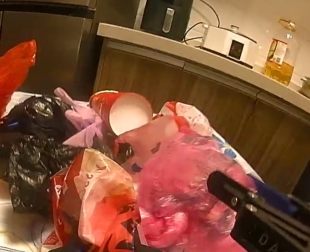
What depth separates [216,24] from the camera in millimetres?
1317

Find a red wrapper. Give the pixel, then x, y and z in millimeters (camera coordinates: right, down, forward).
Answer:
(102, 212), at (-21, 35, 96)

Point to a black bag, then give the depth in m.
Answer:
(34, 155), 0.156 m

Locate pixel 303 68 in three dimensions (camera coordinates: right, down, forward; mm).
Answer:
(918, -379, 1315)

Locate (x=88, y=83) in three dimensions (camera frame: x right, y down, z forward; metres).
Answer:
(-0.256, -0.171, 0.951)

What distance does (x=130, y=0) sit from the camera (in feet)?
3.78

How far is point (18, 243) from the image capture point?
14.4cm

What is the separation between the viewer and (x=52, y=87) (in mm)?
859

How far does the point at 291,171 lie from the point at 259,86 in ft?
1.28

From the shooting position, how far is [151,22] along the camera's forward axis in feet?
3.73

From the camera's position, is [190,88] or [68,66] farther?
[190,88]

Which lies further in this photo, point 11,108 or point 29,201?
point 11,108

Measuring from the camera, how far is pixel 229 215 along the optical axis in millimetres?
182

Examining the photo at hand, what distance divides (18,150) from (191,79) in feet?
2.68

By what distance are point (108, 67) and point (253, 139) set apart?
62.7cm

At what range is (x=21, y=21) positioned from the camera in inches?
30.79

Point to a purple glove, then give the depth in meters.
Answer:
(84,123), 0.266 meters

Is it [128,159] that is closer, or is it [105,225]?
[105,225]

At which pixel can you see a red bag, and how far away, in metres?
[1,82], 0.230 metres

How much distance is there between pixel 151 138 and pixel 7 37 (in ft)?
2.85

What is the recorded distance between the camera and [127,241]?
89mm
